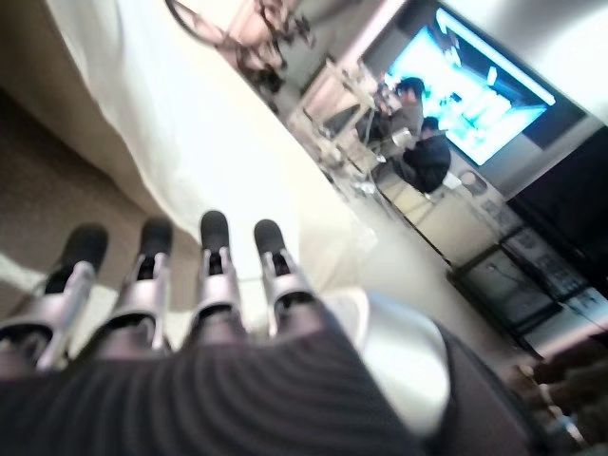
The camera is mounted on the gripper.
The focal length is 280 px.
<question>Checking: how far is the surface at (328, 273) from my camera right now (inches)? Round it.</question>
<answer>22 inches.</answer>
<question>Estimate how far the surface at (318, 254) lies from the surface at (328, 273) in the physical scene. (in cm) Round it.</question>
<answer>4 centimetres.</answer>
